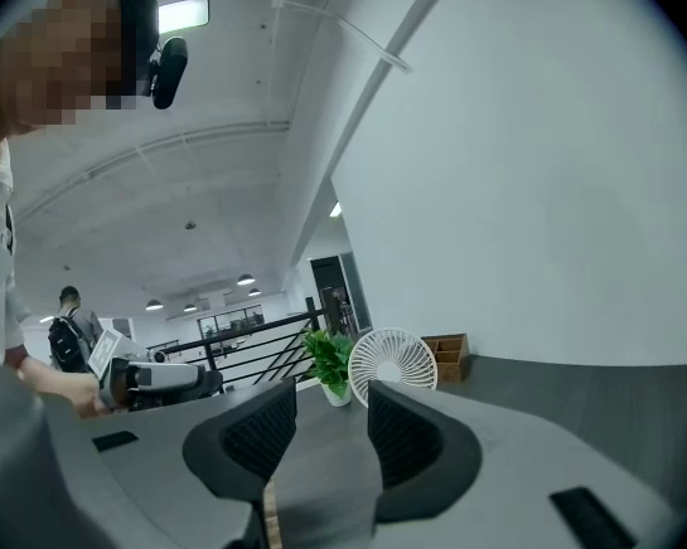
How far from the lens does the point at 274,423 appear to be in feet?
0.256

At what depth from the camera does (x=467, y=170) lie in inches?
23.23

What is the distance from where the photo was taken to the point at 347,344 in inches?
24.81

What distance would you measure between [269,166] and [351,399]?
356.4cm

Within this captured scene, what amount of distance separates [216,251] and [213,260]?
386 millimetres

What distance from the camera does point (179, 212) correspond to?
2.920 meters

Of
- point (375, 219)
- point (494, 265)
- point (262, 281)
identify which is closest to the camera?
point (494, 265)

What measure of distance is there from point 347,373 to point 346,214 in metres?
1.199

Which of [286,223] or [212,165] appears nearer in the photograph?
[212,165]

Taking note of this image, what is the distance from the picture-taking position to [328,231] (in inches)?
178.38

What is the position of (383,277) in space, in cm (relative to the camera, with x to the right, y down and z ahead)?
(25.4, 1.9, 119.3)

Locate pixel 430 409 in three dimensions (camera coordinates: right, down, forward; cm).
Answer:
(3.7, 5.5, 6.5)

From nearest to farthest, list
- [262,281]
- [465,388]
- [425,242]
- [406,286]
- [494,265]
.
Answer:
[465,388] → [494,265] → [425,242] → [406,286] → [262,281]

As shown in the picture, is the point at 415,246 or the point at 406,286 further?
the point at 406,286

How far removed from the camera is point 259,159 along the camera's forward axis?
2.699 metres

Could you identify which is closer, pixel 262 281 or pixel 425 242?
pixel 425 242

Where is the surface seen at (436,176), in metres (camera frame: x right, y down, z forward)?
(0.384, -0.401, 0.711)

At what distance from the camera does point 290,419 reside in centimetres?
9.2

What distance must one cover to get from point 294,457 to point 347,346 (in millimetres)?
373

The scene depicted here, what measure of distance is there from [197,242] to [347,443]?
5.412m

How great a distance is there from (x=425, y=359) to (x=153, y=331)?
738.8cm

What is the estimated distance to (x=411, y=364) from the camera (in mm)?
274

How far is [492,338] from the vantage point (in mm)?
608
